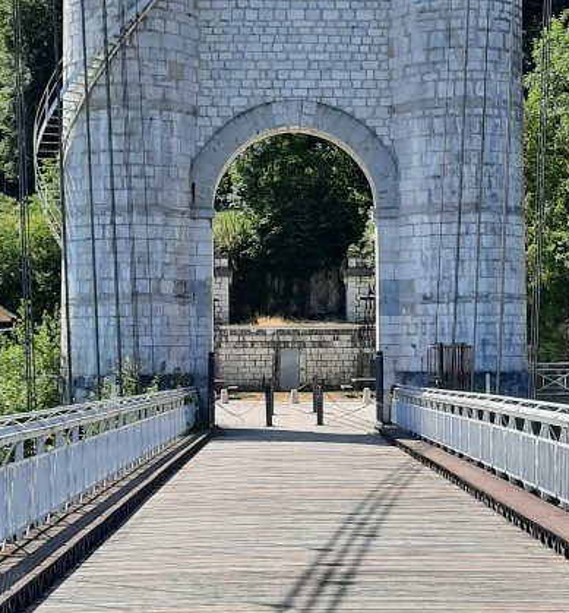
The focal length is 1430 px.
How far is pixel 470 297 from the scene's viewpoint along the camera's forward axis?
70.9 ft

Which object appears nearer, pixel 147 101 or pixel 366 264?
pixel 147 101

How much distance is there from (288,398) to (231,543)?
22.1 m

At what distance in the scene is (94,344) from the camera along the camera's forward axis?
70.9 feet

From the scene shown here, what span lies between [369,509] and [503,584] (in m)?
3.58

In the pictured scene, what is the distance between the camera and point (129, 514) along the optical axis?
34.7 ft

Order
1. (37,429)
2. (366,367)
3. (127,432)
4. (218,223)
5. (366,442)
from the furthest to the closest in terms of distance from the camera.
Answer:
1. (218,223)
2. (366,367)
3. (366,442)
4. (127,432)
5. (37,429)

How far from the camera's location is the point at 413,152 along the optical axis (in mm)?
21808

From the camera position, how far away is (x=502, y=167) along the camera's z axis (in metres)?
21.9

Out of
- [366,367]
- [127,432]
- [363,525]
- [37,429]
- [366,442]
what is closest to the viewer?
[37,429]

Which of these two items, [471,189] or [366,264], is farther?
[366,264]

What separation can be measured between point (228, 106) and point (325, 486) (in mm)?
10533

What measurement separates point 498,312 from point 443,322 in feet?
2.78

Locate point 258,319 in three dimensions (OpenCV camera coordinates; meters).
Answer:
(-0.68, 0.33, 37.19)

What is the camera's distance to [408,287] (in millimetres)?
21956

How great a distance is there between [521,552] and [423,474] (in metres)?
5.57

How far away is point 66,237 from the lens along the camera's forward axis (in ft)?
70.7

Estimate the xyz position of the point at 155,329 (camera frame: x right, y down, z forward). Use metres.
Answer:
(-1.93, 0.35, 21.71)

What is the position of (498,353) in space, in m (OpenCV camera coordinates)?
(3.23, 0.71, 21.70)

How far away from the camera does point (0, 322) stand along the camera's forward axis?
33730mm

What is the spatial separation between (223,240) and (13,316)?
263 inches

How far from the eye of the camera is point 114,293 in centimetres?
2095

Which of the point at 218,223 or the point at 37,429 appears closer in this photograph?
the point at 37,429
